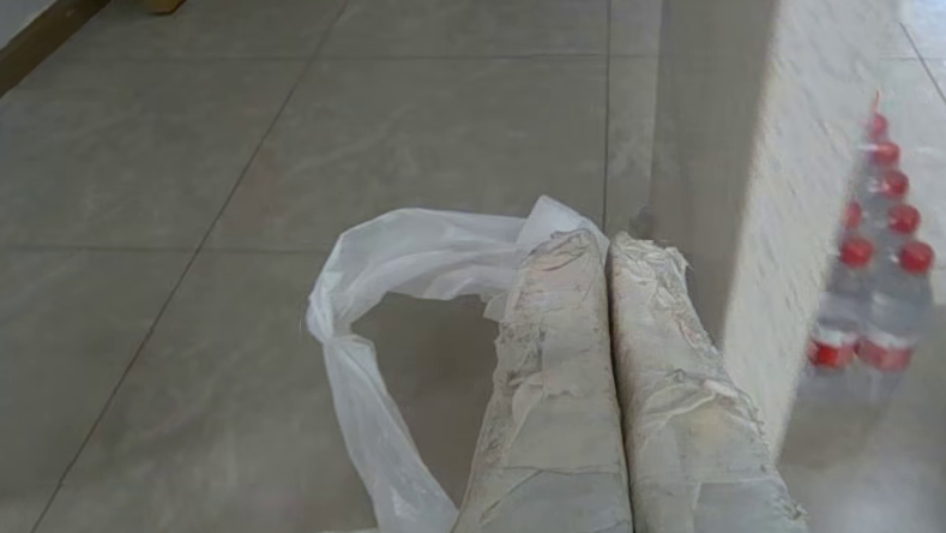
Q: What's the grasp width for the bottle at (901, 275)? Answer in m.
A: Around 0.061 m across.
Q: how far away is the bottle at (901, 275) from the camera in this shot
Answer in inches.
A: Somewhere near 31.1 in.
